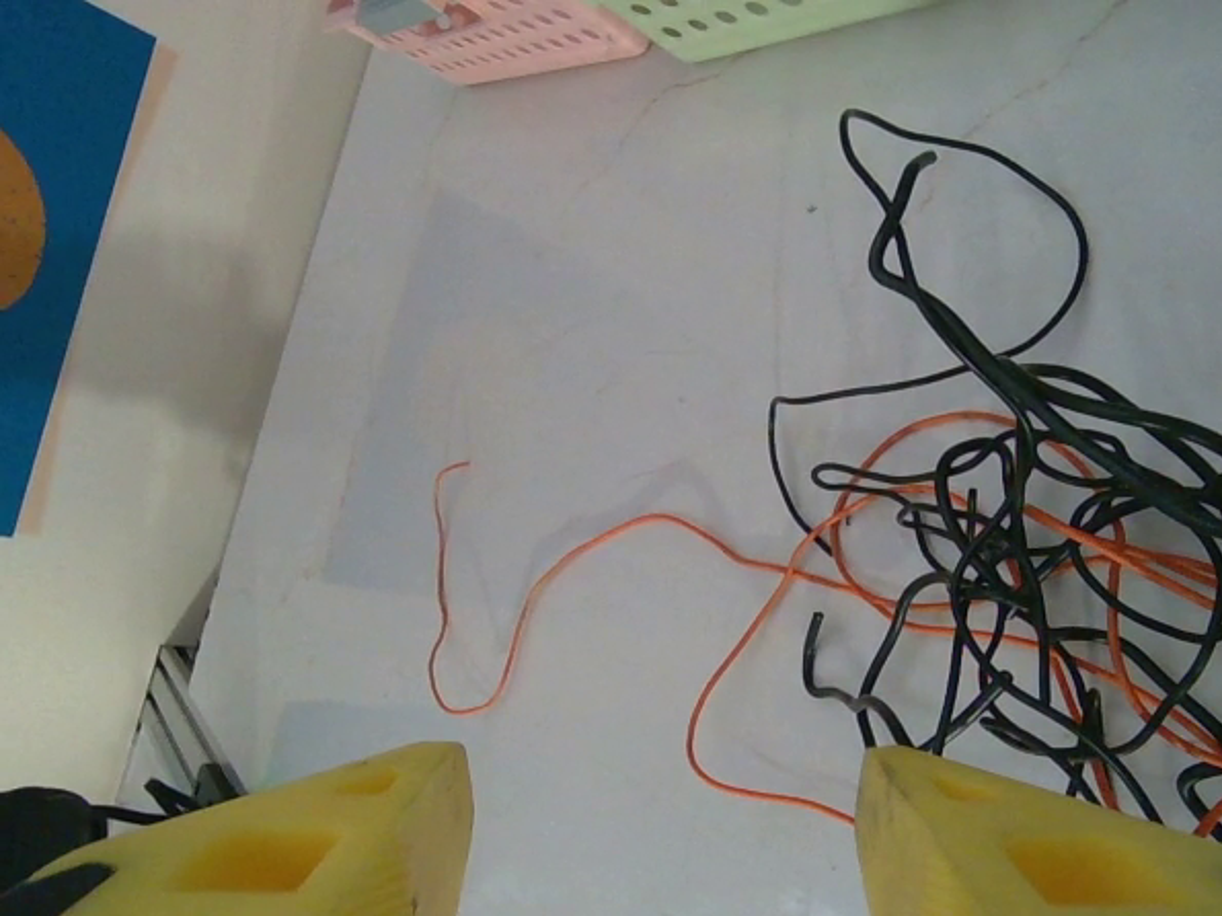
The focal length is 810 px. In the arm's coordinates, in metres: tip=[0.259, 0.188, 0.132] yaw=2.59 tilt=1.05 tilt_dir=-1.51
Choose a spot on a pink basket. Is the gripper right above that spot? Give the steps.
Pink basket: at (500, 40)
Where the gripper would land: (1047, 775)
Error right in the image ≈ -0.190 m
Error up in the image ≈ 0.324 m
Image right, in the arm's axes = (cos(yaw), sin(yaw)) = (cos(2.59), sin(2.59)) = (-0.852, 0.524)
Image up, in the arm's axes = (-sin(yaw), cos(yaw)) = (-0.524, -0.852)
Move = error right * image right + error up * image up = -0.190 * (-0.852, 0.524) + 0.324 * (-0.524, -0.852) = (-0.008, -0.376) m
Target = tip + move = (0.259, 0.188) + (-0.008, -0.376) = (0.251, -0.188) m
Length of the move = sqrt((-0.008)^2 + (-0.376)^2) = 0.376 m
Lined up (within 0.02 m)? 0.376 >= 0.02, so no
